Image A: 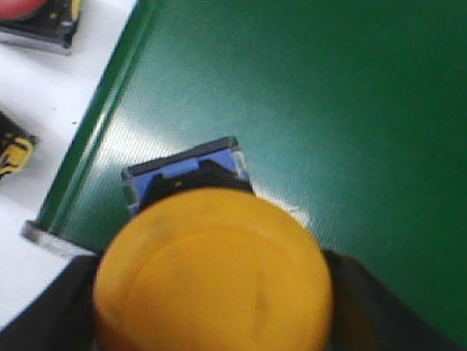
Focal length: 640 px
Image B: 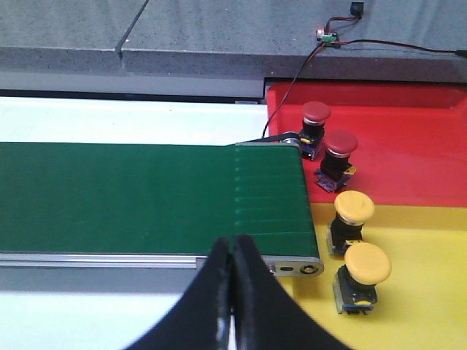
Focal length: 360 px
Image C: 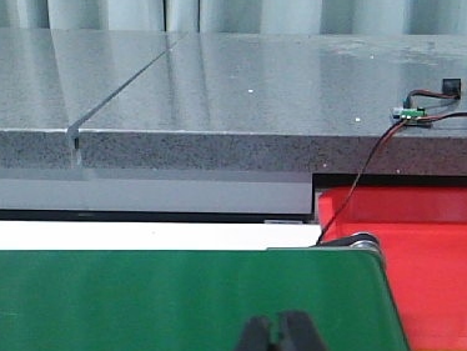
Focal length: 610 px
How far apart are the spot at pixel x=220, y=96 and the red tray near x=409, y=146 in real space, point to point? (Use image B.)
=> 30.1 cm
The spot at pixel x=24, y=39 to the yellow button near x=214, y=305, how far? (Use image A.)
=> 18.7 cm
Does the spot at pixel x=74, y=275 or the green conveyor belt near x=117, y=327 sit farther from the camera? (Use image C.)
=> The spot at pixel x=74, y=275
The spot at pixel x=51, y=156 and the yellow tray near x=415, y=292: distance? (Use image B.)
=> 41.5 cm
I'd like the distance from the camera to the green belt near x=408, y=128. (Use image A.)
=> 22.2 cm
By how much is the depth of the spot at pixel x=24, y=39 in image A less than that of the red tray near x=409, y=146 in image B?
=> 27.1 cm
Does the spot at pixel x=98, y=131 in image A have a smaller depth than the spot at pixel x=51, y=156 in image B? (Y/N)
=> Y
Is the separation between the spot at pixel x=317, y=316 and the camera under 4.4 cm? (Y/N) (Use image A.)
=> N
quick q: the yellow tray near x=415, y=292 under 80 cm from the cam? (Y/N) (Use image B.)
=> Y
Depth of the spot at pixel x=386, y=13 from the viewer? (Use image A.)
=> 22.2 cm
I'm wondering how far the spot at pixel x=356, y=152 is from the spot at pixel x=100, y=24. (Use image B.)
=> 45.8 cm
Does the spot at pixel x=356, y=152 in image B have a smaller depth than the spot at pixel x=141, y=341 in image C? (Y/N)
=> N
